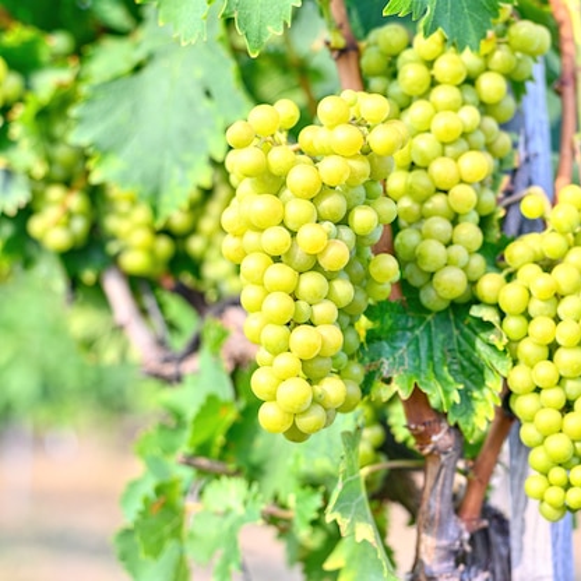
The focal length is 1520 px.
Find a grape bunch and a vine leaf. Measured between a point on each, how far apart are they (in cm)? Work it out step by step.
Grape bunch: at (310, 250), depth: about 76.7 cm
Vine leaf: at (161, 119), depth: about 108.1 cm
Difference across the image: about 16.7 cm
Depth difference = 108.1 - 76.7 = 31.4 cm
Total distance = sqrt(difference across the image^2 + depth difference^2) = sqrt(16.7^2 + 31.4^2) = 35.6 cm
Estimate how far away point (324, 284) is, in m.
0.775
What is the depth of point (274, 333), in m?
0.765
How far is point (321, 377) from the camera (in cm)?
77.7
